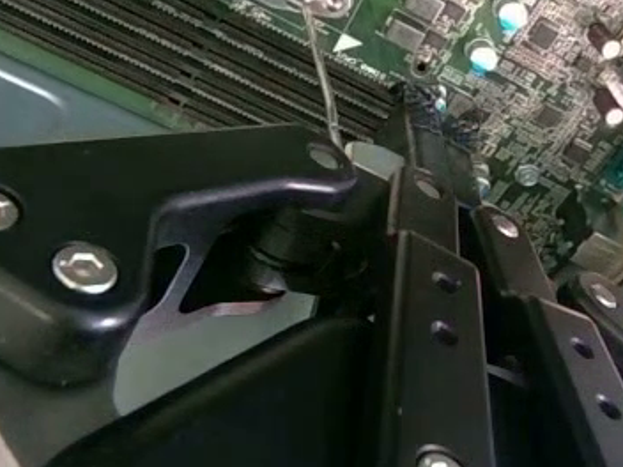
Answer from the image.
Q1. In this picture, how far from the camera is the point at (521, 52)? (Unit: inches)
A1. 7.9 in

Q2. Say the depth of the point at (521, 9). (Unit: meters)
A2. 0.186 m

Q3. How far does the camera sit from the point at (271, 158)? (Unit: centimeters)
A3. 10.6 cm

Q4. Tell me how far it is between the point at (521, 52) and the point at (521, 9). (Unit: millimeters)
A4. 18 mm

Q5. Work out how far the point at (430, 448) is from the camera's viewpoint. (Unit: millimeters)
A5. 66 mm

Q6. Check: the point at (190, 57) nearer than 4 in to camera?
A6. nope

